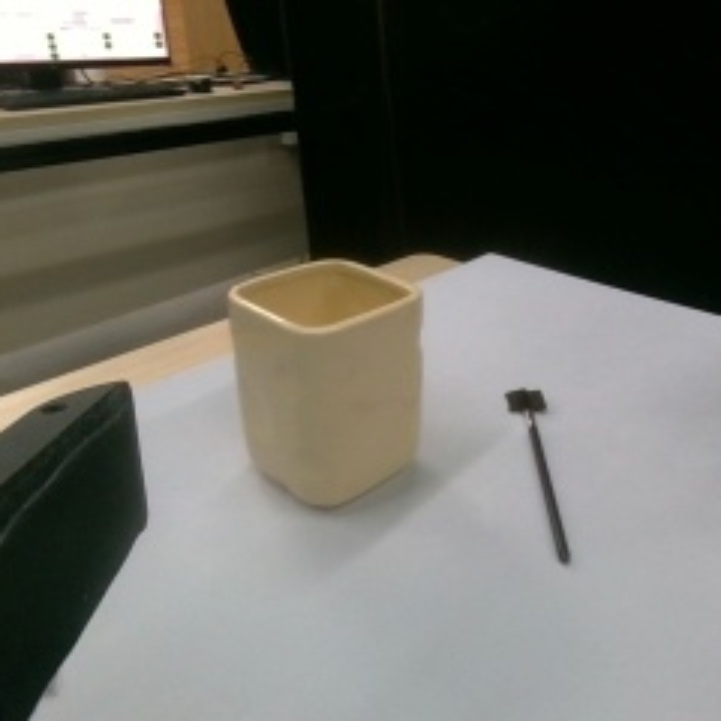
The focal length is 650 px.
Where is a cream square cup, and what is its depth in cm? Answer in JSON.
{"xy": [325, 374], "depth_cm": 30.7}
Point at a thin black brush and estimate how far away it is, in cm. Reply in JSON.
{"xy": [539, 470], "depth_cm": 38.1}
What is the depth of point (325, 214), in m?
1.569
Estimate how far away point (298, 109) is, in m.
1.400
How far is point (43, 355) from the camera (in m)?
1.506
